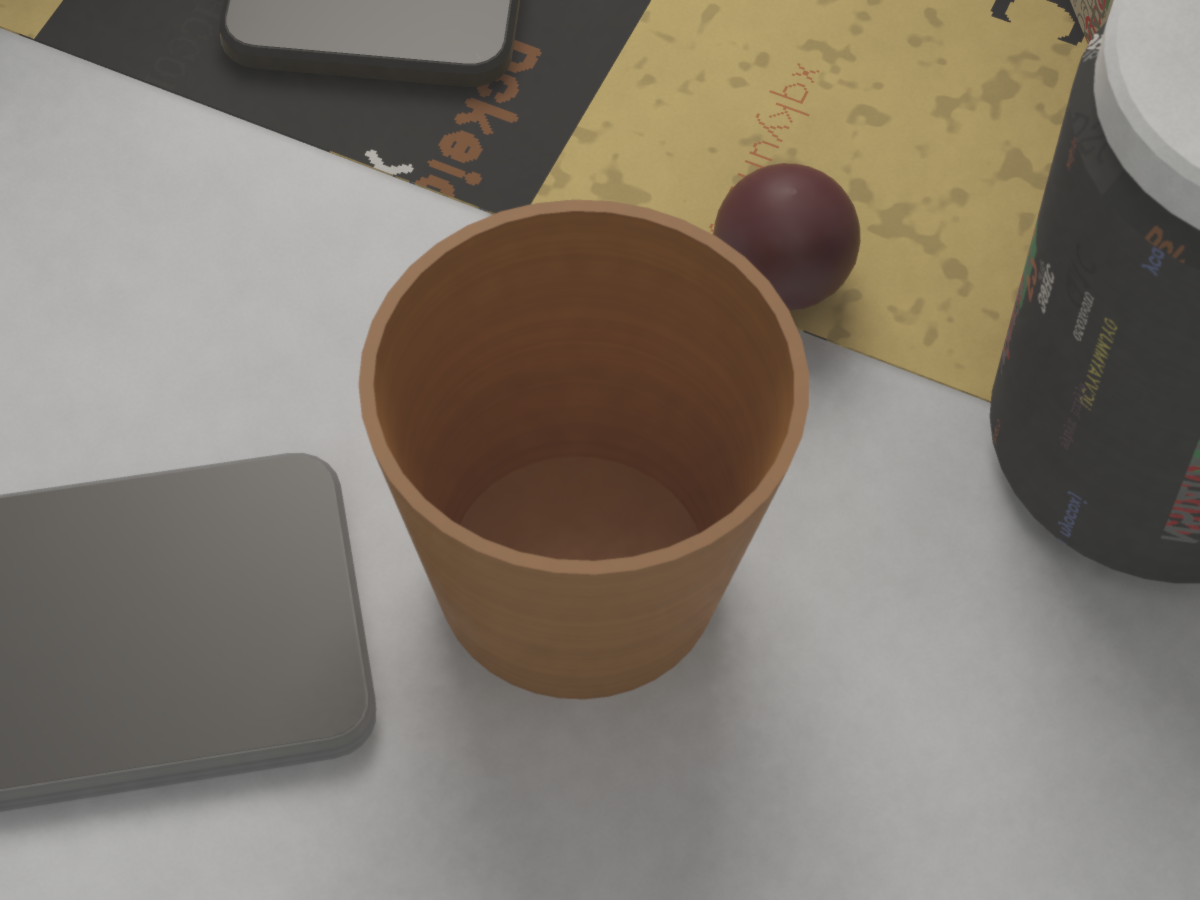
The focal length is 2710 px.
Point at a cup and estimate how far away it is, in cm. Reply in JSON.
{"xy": [582, 434], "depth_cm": 61.6}
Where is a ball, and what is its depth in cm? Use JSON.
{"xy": [792, 230], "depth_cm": 62.2}
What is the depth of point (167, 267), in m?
0.653
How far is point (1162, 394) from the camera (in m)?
0.549
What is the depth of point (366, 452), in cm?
62.6
